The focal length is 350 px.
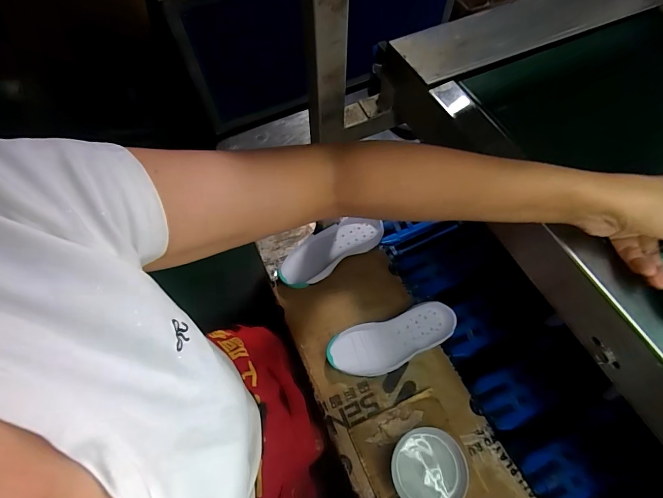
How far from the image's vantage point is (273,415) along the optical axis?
45.2cm

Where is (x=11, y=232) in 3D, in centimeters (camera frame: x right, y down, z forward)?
(-14.6, -0.8, 16.1)

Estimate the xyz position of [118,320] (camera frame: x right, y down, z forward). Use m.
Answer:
(-0.117, 0.040, 0.194)

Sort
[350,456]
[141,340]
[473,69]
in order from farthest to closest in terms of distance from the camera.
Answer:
[350,456]
[473,69]
[141,340]

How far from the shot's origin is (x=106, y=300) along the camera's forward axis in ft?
0.621

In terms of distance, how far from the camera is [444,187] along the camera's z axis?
29.2cm

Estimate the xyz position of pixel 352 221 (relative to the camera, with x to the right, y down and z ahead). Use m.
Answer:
(0.046, -0.059, 0.768)

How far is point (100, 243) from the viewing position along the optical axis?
18.7cm

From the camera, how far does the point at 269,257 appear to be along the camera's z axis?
0.765m

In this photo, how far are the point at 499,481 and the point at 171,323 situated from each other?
1.993 feet

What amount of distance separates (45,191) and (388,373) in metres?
0.589

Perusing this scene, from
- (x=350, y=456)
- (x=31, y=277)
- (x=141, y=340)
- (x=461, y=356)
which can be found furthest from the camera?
(x=461, y=356)

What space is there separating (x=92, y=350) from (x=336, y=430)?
20.28 inches

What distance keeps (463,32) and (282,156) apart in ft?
1.110

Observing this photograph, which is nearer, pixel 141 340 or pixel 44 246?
pixel 44 246

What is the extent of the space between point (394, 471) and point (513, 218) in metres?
0.443

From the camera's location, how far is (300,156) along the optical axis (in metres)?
0.298

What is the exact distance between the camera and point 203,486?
22.9 centimetres

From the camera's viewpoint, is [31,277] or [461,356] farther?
[461,356]

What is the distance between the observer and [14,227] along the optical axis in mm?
161

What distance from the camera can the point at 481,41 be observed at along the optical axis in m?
0.461

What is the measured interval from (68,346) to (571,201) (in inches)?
13.57

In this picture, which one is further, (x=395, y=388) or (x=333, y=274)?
(x=333, y=274)
